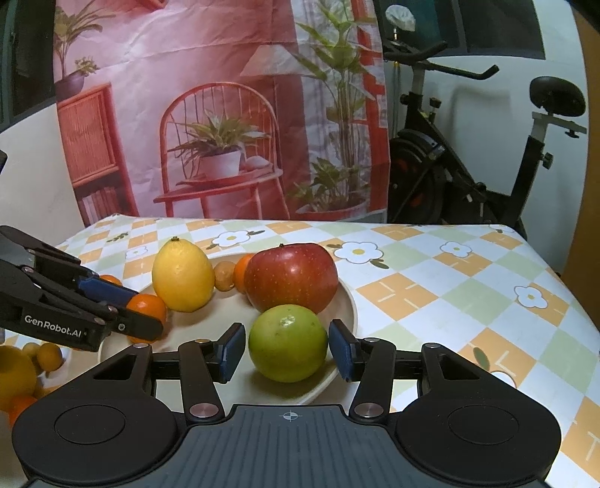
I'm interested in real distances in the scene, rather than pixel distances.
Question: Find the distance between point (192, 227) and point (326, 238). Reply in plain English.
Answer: The distance is about 0.234 m.

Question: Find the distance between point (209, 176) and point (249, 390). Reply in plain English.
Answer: The distance is about 0.852 m.

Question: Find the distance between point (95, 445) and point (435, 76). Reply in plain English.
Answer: The distance is about 1.611 m.

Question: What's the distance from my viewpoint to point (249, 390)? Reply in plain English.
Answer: I'd estimate 0.161 m.

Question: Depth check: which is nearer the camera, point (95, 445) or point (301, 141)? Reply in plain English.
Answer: That would be point (95, 445).

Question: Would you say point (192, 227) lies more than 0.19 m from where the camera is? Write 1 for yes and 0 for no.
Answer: 1

